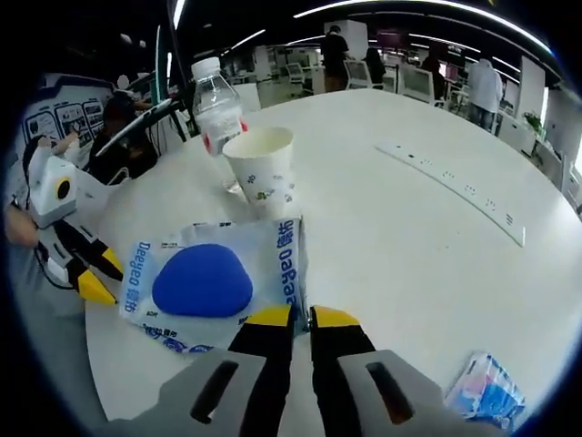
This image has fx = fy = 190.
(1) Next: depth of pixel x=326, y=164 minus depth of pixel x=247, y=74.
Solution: around -393.7 centimeters
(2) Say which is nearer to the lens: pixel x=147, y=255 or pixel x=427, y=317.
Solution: pixel x=427, y=317
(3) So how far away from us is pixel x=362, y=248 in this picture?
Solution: around 16.7 centimeters
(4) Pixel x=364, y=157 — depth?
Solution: around 27.2 centimeters
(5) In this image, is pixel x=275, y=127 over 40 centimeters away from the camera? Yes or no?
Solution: no
